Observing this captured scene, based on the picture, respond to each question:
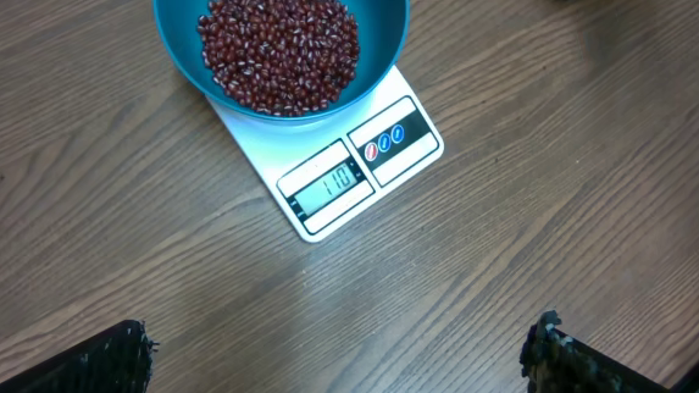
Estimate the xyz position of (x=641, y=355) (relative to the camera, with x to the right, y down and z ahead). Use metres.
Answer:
(0.279, 0.152, 0.376)

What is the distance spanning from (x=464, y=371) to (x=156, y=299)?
27.0cm

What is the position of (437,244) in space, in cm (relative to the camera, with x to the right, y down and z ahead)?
(7.9, 4.4, 36.0)

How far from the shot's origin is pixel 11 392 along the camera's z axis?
2.33 inches

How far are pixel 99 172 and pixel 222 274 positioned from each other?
0.434ft

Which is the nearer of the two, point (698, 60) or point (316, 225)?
point (316, 225)

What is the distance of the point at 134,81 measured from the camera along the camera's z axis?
339 mm

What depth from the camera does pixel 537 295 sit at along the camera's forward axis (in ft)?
1.207

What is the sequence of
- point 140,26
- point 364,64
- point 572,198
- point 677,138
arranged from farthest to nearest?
point 677,138, point 572,198, point 140,26, point 364,64

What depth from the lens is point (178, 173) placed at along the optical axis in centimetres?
33.4

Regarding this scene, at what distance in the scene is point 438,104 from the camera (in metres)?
0.378

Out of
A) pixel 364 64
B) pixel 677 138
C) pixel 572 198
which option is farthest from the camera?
pixel 677 138

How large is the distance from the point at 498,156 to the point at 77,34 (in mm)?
392

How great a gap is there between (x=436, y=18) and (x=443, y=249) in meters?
0.223

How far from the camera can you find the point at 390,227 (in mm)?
355

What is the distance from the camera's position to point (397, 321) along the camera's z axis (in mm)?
345

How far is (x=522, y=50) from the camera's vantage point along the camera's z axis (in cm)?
39.9

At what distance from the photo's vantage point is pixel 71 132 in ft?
1.067

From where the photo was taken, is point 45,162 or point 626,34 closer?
point 45,162

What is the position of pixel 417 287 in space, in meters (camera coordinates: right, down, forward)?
(0.061, 0.081, 0.352)

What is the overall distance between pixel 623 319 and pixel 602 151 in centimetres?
16.4

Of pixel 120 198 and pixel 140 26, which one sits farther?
pixel 140 26

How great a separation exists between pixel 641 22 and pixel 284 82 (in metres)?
0.392
